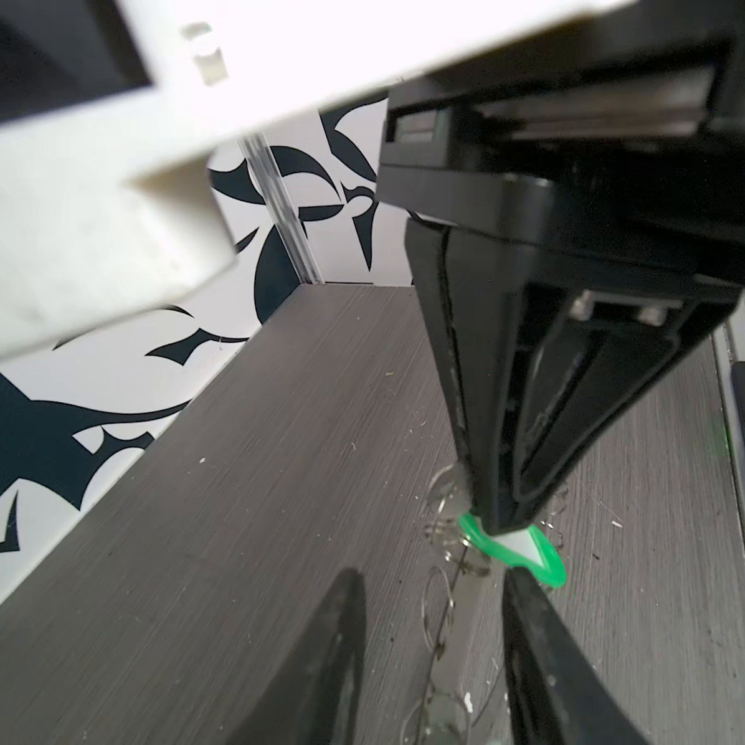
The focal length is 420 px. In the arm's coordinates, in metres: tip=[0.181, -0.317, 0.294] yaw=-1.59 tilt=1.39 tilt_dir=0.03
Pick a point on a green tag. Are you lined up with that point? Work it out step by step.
Green tag: pixel (524, 549)
Where the gripper would land, going straight down: below the picture
Offset right in the picture ≈ 0.025 m
Offset up in the picture ≈ 0.024 m
Picture right, in the arm's axes = (cos(yaw), sin(yaw)) = (cos(-1.59), sin(-1.59)) = (-0.019, -1.000)
Picture up, in the arm's axes = (-sin(yaw), cos(yaw)) = (1.000, -0.019)
Move = offset right × picture right + offset up × picture up = 0.025 × (-0.019, -1.000) + 0.024 × (1.000, -0.019) = (0.024, -0.025) m
Goal = tip + move = (0.181, -0.317) + (0.024, -0.025) = (0.205, -0.342) m
Length of the move = √(0.024² + (-0.025)²) = 0.035 m
Lined up (within 0.02 m)? 0.035 ≥ 0.02, so no
